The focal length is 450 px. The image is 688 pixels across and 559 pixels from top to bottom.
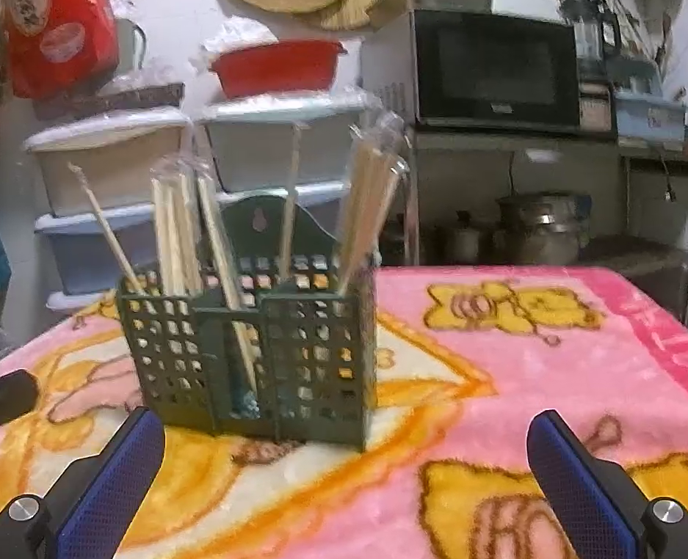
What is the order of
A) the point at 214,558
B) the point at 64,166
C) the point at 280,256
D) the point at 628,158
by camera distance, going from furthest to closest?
the point at 628,158, the point at 64,166, the point at 280,256, the point at 214,558

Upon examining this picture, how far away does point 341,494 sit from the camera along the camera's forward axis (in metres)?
0.24

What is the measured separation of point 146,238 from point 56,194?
219 millimetres

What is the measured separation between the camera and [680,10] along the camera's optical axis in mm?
1236

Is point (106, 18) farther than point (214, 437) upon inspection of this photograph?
Yes

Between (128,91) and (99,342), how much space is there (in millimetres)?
548

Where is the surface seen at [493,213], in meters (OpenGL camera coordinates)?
(0.475, 0.212, -1.368)

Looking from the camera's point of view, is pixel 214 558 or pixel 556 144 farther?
pixel 556 144

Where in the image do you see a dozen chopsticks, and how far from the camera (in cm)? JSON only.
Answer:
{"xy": [181, 234], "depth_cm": 34.6}

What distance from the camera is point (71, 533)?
6.0cm

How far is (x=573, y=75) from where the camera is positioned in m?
0.85

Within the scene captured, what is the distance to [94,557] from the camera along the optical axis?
0.07m

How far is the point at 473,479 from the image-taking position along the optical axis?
242 mm

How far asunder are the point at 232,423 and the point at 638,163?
5.848 ft

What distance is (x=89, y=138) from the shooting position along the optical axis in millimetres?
715

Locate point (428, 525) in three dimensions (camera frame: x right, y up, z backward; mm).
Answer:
(45, -131, -211)

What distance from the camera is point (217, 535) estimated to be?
209 millimetres

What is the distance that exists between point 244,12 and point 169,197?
3.109 ft
